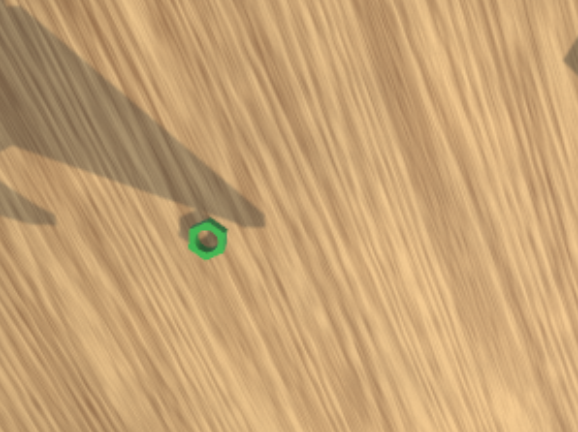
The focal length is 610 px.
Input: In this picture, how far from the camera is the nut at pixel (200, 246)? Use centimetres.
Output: 22.7 cm
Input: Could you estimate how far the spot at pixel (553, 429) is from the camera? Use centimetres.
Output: 24.1 cm
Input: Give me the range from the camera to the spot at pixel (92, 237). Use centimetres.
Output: 23.3 cm
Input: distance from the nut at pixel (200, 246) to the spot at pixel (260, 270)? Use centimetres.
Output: 2.4 cm
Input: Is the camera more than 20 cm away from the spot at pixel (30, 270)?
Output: Yes
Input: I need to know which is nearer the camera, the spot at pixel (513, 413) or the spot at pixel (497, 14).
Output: The spot at pixel (497, 14)
